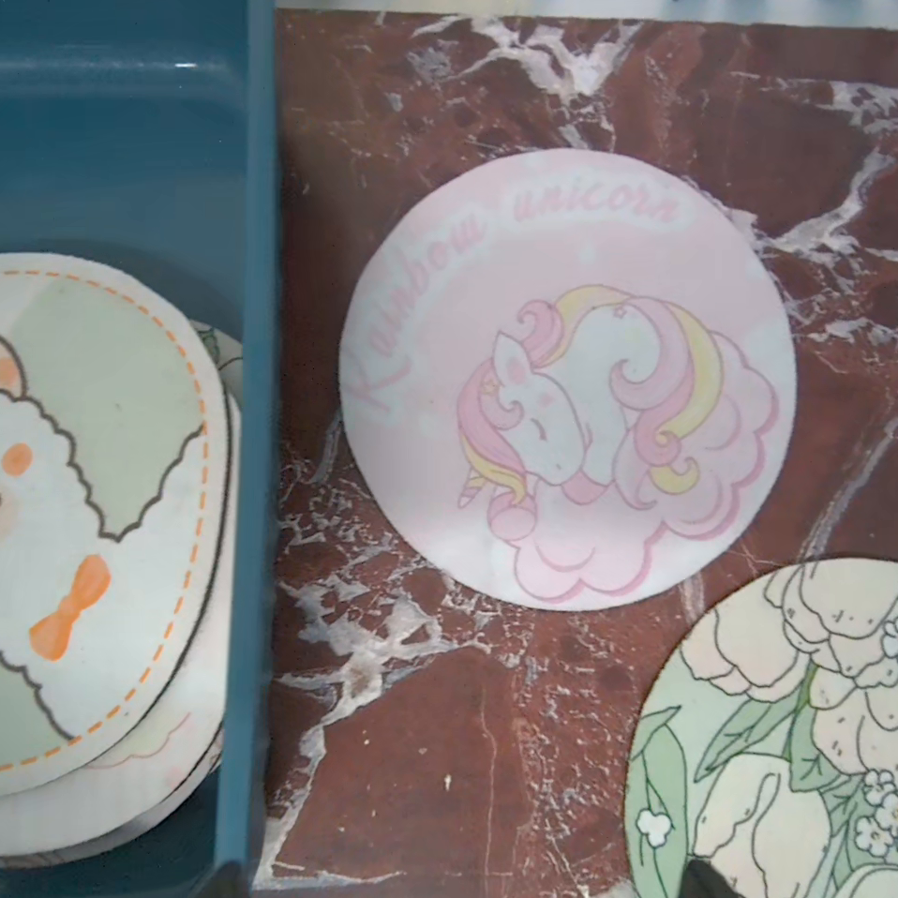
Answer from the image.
At what distance from the camera does the tulip coaster at (x=881, y=807) appear?

The depth is 226 millimeters.

Could you tell me whether the unicorn coaster at (x=569, y=380) would fit into a gap 400 millimeters wide? (Y/N)

Y

how far away is the unicorn coaster at (x=569, y=380) from the camera in this shot

It's 253 millimeters away.

